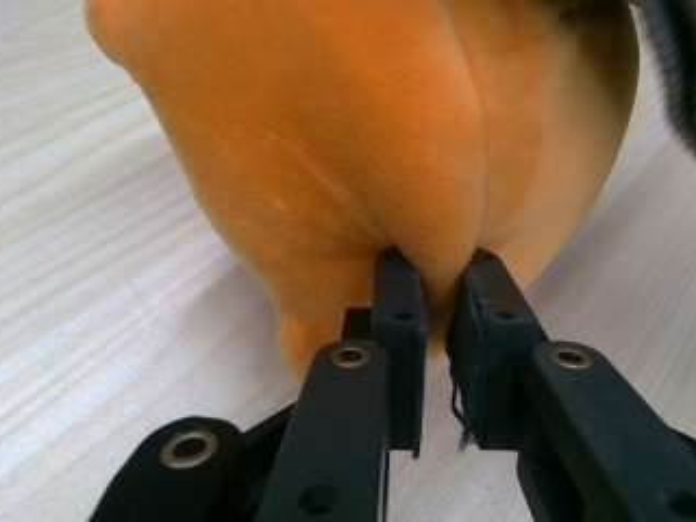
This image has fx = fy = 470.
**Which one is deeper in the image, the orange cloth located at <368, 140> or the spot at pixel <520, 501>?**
the spot at pixel <520, 501>

